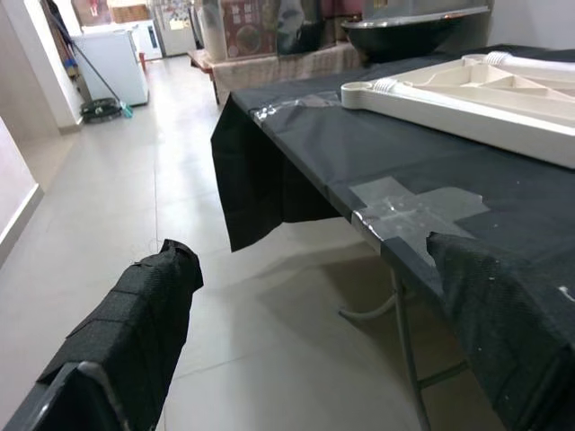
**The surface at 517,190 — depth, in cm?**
~38.0 cm.

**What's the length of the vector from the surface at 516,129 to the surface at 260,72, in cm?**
~104.0 cm.

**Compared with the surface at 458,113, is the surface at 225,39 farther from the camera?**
Yes.

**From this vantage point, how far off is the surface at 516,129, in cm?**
~44.9 cm.

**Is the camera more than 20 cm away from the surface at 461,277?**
No.

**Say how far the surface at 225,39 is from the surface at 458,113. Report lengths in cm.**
~101.0 cm.

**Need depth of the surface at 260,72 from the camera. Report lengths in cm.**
~131.7 cm.

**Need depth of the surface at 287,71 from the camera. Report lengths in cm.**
~134.6 cm.

